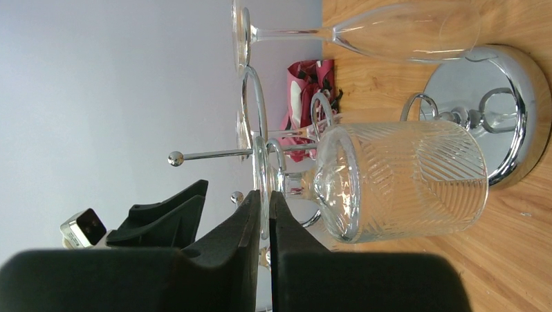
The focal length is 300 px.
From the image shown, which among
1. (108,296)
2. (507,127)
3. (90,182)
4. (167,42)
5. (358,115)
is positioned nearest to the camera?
(108,296)

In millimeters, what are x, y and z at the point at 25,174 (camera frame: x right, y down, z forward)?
(-648, 48, 768)

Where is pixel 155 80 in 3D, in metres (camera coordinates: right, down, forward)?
(-0.311, -0.194, 0.766)

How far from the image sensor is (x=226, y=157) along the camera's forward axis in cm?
85.2

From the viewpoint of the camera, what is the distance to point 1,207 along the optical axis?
30.60 inches

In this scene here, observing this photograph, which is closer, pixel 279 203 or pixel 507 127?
pixel 279 203

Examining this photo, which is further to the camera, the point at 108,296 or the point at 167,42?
the point at 167,42

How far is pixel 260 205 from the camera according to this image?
0.12m

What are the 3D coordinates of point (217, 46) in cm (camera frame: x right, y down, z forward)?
(-15.1, -28.3, 77.1)

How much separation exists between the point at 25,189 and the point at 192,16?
24.75 inches

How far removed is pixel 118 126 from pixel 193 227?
1.754 feet

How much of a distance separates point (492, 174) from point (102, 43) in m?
0.82

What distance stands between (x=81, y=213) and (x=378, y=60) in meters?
0.49

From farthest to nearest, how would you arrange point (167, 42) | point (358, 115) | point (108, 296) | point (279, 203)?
point (167, 42)
point (358, 115)
point (279, 203)
point (108, 296)

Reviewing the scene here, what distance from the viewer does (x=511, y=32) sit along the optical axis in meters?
0.26

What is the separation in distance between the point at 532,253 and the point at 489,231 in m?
0.04

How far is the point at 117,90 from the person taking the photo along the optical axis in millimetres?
756

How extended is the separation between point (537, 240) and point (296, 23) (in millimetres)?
707

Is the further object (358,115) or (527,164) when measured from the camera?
(358,115)

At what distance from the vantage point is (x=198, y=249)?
0.08 meters

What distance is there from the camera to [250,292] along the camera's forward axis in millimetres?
79

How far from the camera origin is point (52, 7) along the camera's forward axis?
2.257ft

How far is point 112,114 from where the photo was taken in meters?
0.77
